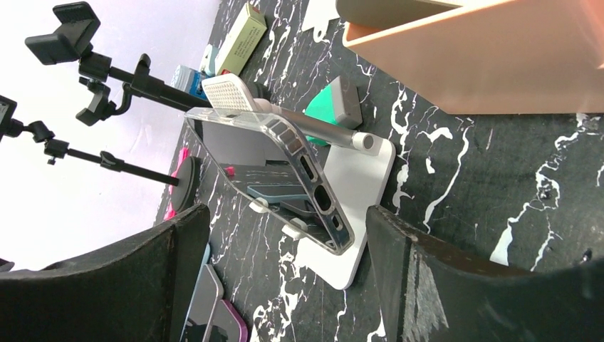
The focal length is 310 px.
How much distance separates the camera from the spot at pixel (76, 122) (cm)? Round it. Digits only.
70
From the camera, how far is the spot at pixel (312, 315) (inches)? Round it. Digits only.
9
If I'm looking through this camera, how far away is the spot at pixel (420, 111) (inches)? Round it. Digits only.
8
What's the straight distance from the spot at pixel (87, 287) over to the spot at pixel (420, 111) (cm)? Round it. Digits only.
20
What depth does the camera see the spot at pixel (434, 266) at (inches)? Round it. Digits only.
3
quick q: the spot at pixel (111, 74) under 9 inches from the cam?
no
